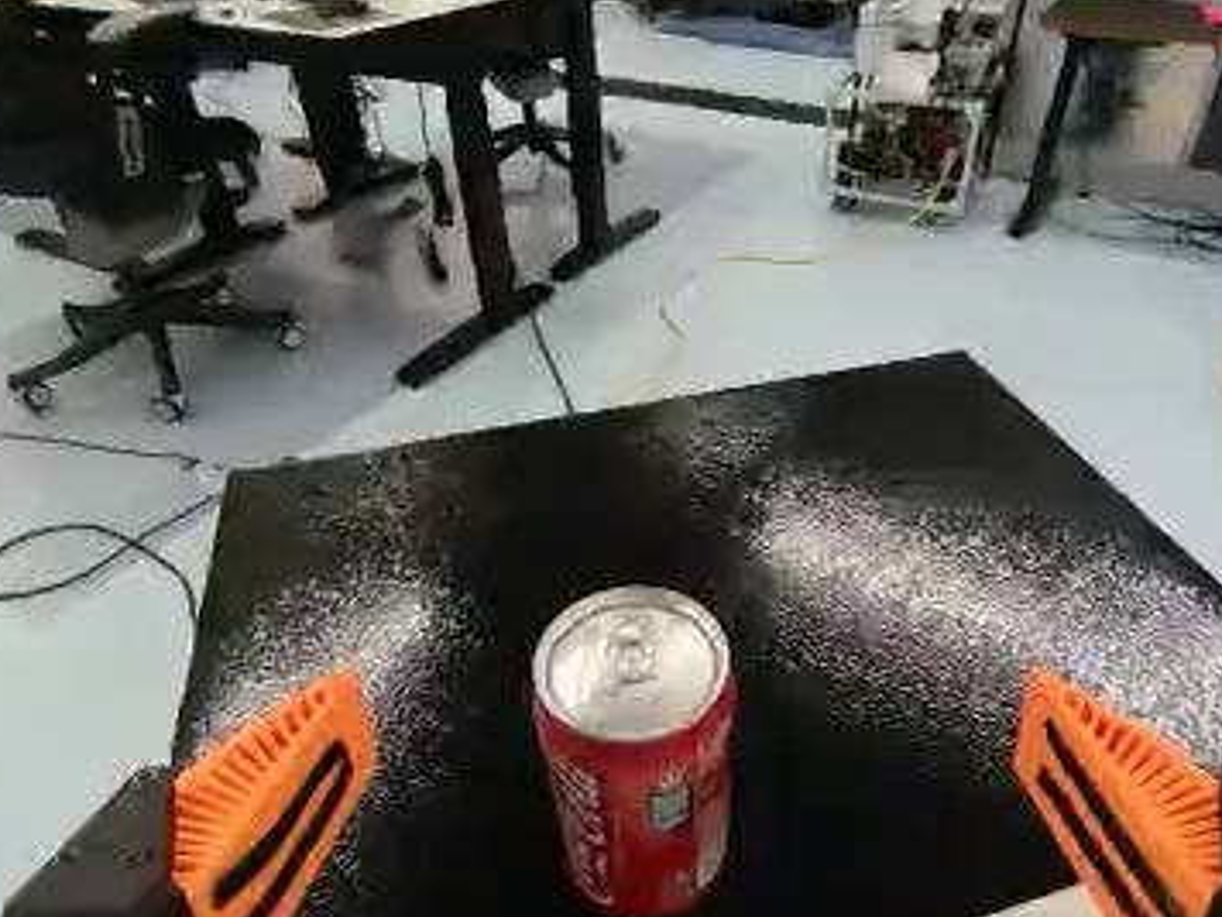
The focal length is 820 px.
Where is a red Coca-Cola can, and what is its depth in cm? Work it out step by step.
Pixel: (636, 798)
Opposite edges: (540, 752), (729, 752)
Size in the image = 729 - 540 = 189 px
True size ≈ 5.6 cm
Distance = focal length × true size / size in the image = 820 × 5.6 / 189 = 24.3 cm
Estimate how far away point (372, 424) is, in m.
1.88
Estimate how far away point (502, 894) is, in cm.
29.3
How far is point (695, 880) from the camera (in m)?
0.28
